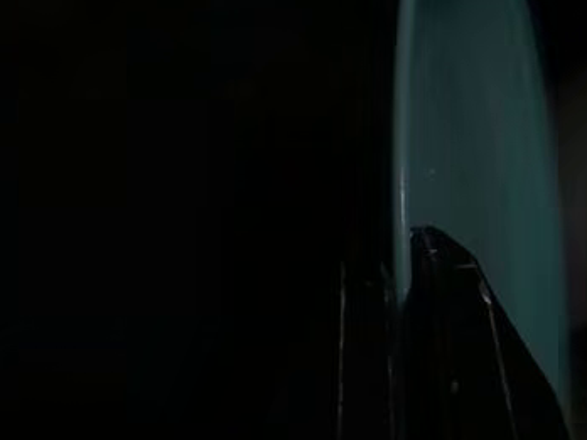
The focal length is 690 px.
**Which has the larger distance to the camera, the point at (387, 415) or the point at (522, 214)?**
The point at (522, 214)

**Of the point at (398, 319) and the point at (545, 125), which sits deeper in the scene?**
The point at (545, 125)

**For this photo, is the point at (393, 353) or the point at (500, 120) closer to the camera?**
The point at (393, 353)

